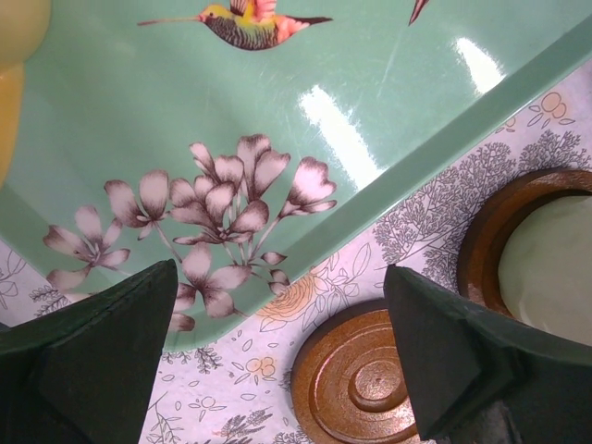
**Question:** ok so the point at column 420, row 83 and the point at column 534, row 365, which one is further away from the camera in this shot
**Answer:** Looks like the point at column 420, row 83.

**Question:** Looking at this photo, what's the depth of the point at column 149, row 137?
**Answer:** About 18.6 cm.

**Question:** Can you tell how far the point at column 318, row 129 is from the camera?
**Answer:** Maybe 19.9 cm.

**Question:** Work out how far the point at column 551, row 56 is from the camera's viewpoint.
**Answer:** 20.2 cm from the camera.

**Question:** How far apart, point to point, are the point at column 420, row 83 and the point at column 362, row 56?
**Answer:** I get 3.4 cm.

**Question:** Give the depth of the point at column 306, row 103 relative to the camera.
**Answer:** Somewhere near 19.3 cm.

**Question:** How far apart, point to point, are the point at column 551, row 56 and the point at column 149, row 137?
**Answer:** approx 20.3 cm

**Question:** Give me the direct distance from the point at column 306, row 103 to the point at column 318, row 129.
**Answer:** Approximately 1.4 cm.

